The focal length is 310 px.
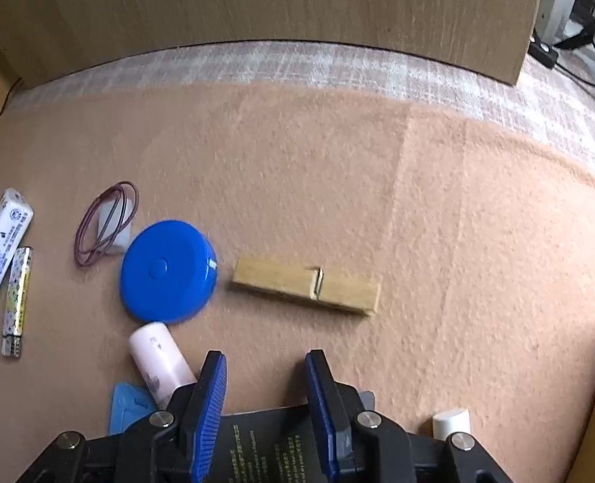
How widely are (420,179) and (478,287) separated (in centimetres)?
5.7

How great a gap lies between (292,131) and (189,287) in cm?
9.8

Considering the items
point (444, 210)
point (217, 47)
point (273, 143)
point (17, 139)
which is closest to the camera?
point (444, 210)

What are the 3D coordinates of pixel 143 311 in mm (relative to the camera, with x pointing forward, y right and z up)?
(129, -70, -31)

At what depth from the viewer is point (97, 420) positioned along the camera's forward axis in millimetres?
126

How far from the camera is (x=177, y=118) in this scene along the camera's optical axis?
0.185m

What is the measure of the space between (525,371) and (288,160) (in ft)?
0.507

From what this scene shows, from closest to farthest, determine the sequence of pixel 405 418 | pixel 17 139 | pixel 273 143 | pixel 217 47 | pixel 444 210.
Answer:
pixel 405 418
pixel 444 210
pixel 273 143
pixel 217 47
pixel 17 139

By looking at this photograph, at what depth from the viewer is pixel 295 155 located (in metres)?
0.159

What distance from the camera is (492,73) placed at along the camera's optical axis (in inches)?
6.33

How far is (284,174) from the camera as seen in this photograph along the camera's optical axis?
156mm

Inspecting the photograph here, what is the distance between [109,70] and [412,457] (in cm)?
35.6

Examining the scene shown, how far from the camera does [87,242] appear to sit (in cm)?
16.5

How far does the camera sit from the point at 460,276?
12.6cm

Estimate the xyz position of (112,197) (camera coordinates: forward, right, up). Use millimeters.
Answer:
(166, -110, 30)

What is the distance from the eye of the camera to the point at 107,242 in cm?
14.9

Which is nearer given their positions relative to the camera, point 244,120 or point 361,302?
point 361,302

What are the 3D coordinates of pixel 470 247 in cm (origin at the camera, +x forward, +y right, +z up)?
(12.9, 8.0, 0.0)

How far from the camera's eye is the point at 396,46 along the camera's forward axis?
0.581 feet

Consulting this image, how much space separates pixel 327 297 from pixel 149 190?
0.121m

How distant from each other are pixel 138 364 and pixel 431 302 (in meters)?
0.129

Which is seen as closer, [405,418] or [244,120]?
[405,418]
